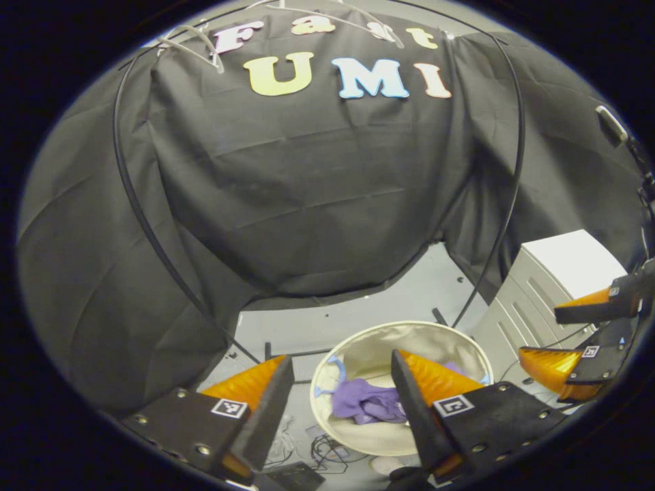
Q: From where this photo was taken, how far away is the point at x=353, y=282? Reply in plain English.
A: From the viewpoint of this photo, the point at x=353, y=282 is 120.9 cm away.
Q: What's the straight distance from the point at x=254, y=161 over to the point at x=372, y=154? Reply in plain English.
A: The point at x=254, y=161 and the point at x=372, y=154 are 51.3 cm apart.
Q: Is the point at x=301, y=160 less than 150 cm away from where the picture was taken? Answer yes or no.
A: Yes.
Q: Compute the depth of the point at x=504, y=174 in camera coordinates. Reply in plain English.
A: The point at x=504, y=174 appears at a camera distance of 78.2 cm.
